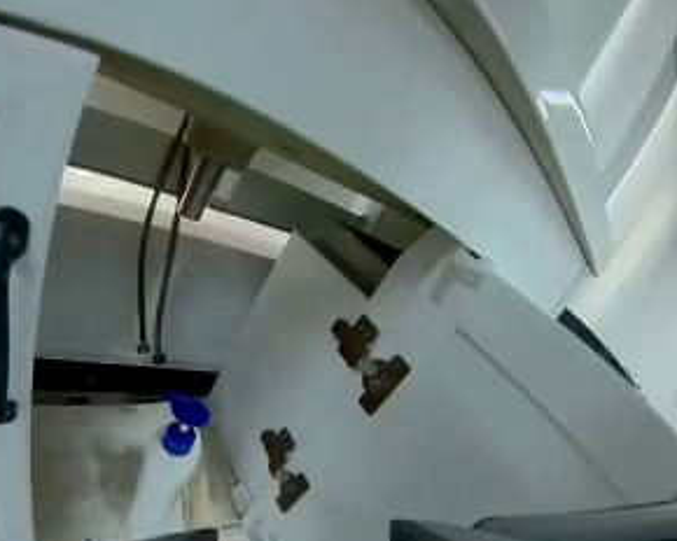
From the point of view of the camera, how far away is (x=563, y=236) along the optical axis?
0.380m

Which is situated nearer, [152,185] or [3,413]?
[3,413]

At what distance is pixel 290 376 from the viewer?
1.364ft

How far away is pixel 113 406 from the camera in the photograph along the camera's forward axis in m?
0.428

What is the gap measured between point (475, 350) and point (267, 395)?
0.952ft

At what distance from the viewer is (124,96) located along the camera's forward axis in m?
0.429

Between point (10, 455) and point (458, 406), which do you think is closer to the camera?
point (10, 455)

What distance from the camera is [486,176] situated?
0.251 meters

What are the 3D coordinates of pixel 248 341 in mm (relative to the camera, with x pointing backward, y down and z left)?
(-502, 103, 133)

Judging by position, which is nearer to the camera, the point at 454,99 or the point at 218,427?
the point at 454,99

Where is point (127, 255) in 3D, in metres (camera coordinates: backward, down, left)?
(-0.561, -0.039, 0.365)

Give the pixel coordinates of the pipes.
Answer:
[169,234]

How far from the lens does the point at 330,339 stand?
384 millimetres

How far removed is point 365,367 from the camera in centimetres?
31.6

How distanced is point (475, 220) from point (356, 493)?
0.267 metres

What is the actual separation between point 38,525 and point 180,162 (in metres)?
0.520

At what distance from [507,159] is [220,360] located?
744mm

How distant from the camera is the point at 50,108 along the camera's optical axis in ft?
0.338
